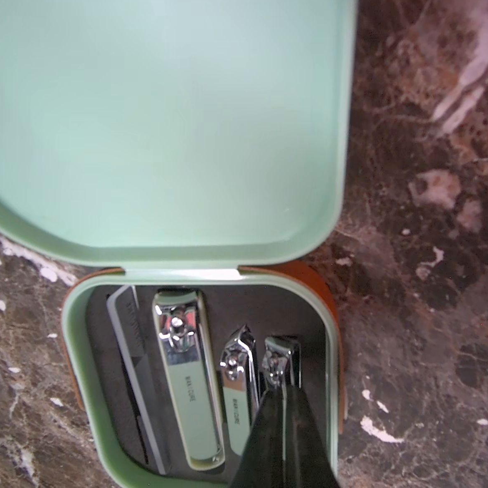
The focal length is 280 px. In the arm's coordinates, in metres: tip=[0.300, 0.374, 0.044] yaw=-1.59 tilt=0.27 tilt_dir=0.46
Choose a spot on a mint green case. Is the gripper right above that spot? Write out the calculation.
Mint green case: at (130, 125)
Going straight down, the gripper lands at: (285, 385)
Error right in the picture ≈ -0.036 m
Error up in the picture ≈ 0.082 m
Picture right, in the arm's axes = (cos(yaw), sin(yaw)) = (cos(-1.59), sin(-1.59)) = (-0.019, -1.000)
Picture up, in the arm's axes = (-sin(yaw), cos(yaw)) = (1.000, -0.019)
Move = error right × picture right + error up × picture up = -0.036 × (-0.019, -1.000) + 0.082 × (1.000, -0.019) = (0.083, 0.034) m
Target = tip + move = (0.300, 0.374) + (0.083, 0.034) = (0.383, 0.408) m
Length of the move = √(0.083² + 0.034²) = 0.090 m
Lined up (within 0.02 m)? 0.090 ≥ 0.02, so no
